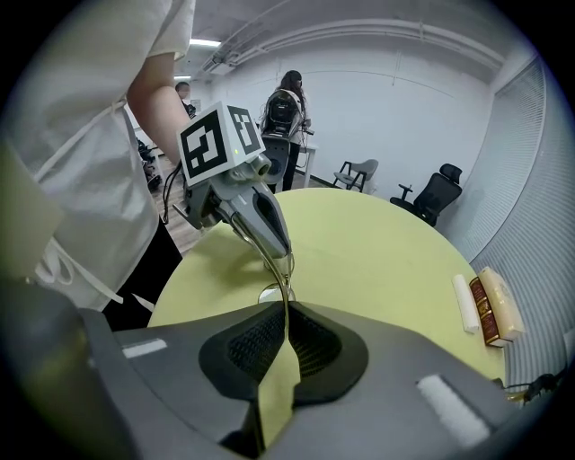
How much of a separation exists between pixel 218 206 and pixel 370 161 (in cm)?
219.2

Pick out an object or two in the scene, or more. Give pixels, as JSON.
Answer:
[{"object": "book", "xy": [490, 310]}]

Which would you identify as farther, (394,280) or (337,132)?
(337,132)

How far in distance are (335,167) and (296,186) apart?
2.783 ft

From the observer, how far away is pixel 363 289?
0.206 m

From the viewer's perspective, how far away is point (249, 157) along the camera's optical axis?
118 mm

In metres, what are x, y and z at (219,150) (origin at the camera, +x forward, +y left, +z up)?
(0.096, 0.056, 0.069)

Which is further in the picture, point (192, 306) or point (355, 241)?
point (355, 241)

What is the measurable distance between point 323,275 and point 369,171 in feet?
6.356

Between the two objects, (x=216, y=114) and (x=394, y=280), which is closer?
(x=216, y=114)

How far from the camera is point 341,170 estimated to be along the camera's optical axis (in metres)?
1.998

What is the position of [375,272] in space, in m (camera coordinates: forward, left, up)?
(0.236, -0.174, -0.079)

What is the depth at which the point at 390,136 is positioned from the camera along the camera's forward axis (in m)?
1.445

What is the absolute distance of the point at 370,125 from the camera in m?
1.565

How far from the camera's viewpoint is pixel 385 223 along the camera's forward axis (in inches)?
15.47

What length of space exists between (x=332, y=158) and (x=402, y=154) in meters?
1.192

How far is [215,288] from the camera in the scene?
17.8 cm

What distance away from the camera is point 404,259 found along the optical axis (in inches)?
10.84
